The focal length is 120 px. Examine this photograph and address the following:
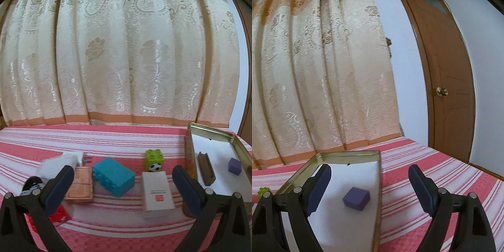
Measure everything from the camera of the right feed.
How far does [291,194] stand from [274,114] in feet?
1.335

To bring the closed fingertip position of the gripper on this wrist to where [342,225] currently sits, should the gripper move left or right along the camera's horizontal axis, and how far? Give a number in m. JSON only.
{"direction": "left", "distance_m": 0.047}

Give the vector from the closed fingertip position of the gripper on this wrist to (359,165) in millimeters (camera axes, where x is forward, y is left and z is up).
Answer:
(188, 42, -65)

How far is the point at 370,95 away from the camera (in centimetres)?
43.4

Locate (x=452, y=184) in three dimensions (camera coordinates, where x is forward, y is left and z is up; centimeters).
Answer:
(20.3, -16.8, -12.5)

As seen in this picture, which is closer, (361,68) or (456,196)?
(456,196)

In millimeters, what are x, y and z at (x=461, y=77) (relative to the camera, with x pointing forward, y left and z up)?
(802, -751, 442)

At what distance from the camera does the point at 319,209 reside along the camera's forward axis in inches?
6.56

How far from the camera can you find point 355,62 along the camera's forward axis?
37.9 cm

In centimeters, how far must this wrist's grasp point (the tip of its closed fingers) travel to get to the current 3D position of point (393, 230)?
11.9

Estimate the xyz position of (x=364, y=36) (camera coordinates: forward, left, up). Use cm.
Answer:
(36.2, 4.4, 34.3)

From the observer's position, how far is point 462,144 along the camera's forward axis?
94.0 centimetres

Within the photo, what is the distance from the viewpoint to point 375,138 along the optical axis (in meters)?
0.494

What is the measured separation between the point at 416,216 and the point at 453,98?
0.878 metres

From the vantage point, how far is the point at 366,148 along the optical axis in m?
0.457

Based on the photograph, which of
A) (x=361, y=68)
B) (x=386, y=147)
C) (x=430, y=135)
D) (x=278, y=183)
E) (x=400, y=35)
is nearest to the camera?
(x=278, y=183)

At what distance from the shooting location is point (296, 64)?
33.4 cm

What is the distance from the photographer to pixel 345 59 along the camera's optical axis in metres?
0.352

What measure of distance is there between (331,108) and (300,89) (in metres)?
0.140

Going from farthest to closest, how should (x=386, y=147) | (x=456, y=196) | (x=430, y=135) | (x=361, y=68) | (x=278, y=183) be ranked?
1. (x=430, y=135)
2. (x=386, y=147)
3. (x=361, y=68)
4. (x=278, y=183)
5. (x=456, y=196)

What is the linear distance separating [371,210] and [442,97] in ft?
2.593

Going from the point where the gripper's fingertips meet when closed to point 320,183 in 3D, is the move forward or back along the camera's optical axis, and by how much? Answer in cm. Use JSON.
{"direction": "back", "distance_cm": 4.9}

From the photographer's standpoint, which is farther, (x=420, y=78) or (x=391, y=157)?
(x=420, y=78)

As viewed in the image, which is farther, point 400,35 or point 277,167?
point 400,35

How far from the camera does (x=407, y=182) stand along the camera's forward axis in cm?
24.3

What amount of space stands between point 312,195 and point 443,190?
93 mm

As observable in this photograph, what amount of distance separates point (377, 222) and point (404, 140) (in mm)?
403
